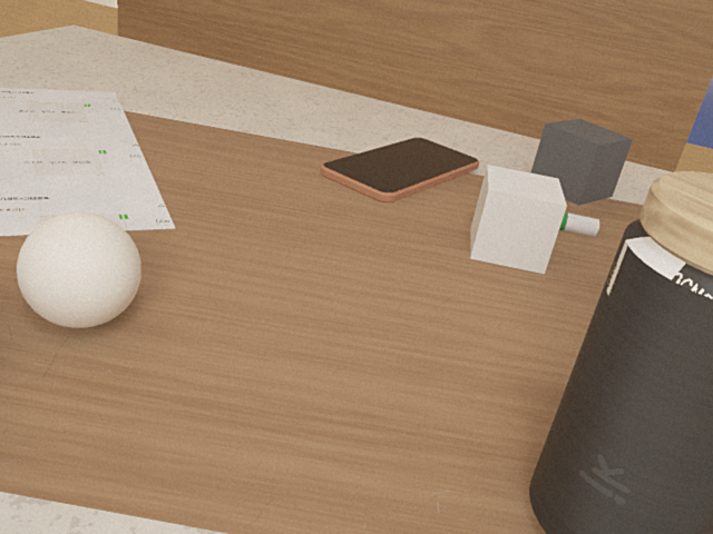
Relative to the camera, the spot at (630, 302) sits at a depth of 229 mm.
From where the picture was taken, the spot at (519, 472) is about 311 mm away.
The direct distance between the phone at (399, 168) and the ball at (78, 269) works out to 339 mm.
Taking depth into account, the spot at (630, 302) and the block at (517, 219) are 249 mm apart.
